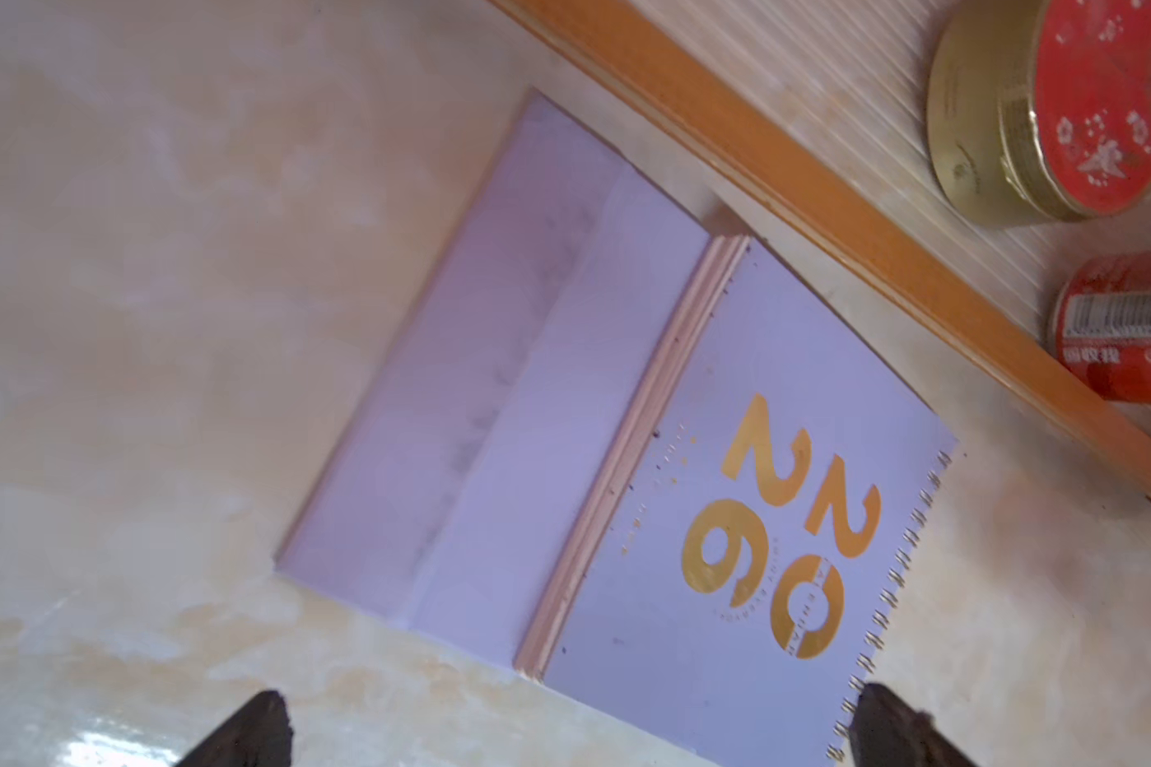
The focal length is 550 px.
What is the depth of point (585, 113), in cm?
18.3
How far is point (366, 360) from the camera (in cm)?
15.7
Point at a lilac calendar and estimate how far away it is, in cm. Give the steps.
Pixel: (704, 516)
Edge pixels: (548, 686), (767, 248)
Apparent span = √((767 − 548)² + (686 − 248)²) = 490 px
True span ≈ 14.9 cm
Depth = focal length × true span ÷ apparent span = 550 × 14.9 ÷ 490 = 16.7 cm
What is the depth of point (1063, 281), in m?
0.276
